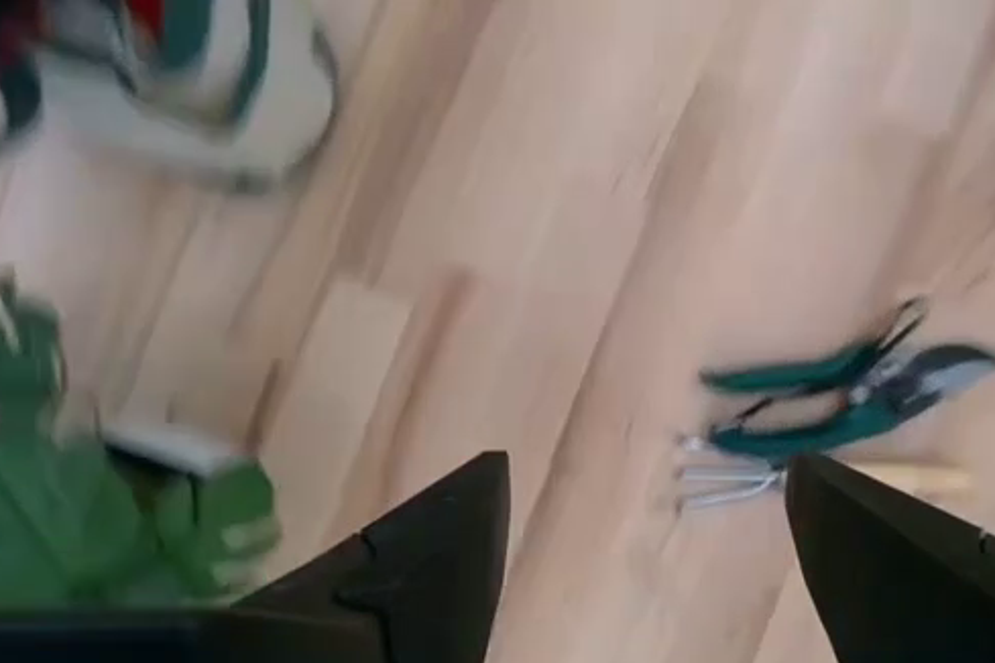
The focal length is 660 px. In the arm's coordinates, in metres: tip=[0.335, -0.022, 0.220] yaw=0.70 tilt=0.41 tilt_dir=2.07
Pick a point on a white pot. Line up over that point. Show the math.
White pot: at (165, 446)
Going straight down, the gripper lands at: (576, 435)
Offset right in the picture ≈ -0.174 m
Offset up in the picture ≈ -0.001 m
Picture right, in the arm's axes = (cos(yaw), sin(yaw)) = (cos(0.70), sin(0.70)) = (0.765, 0.644)
Picture up, in the arm's axes = (-sin(yaw), cos(yaw)) = (-0.644, 0.765)
Move = offset right * picture right + offset up * picture up = -0.174 * (0.765, 0.644) + (-0.001) * (-0.644, 0.765) = (-0.132, -0.113) m
New position = tip + move = (0.335, -0.022) + (-0.132, -0.113) = (0.203, -0.135) m
Length of the move = sqrt((-0.132)^2 + (-0.113)^2) = 0.174 m
Already lined up (within 0.02 m)? 0.174 >= 0.02, so no
